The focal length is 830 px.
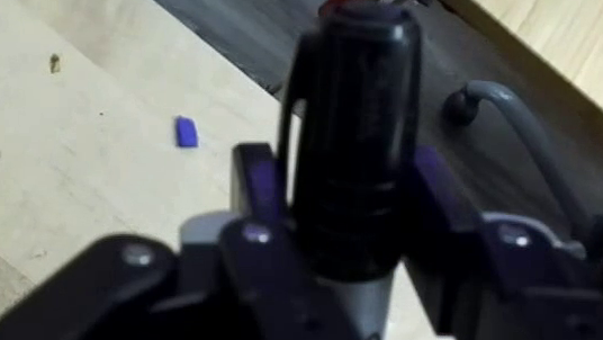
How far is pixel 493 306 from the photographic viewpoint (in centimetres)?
12.6

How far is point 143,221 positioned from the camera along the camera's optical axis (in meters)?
0.350

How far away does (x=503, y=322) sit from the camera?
0.392 feet

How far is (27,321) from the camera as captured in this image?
103 mm

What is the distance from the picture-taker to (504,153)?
1546mm

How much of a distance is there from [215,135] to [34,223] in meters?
0.090

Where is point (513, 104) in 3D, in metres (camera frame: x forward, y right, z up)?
(1.457, 0.354, 0.114)

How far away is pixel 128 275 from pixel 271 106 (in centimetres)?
27.7

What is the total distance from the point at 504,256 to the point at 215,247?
0.044 metres

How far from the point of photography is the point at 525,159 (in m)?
1.559

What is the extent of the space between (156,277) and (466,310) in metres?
0.055

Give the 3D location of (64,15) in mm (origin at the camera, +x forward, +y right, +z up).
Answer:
(359, -107, 70)

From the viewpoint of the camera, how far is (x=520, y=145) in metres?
1.561

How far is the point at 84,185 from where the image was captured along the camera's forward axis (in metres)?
0.343

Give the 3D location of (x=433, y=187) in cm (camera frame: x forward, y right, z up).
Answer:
(15.6, 2.4, -0.3)

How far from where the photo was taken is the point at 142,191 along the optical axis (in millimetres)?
353

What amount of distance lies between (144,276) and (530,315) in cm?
5.0
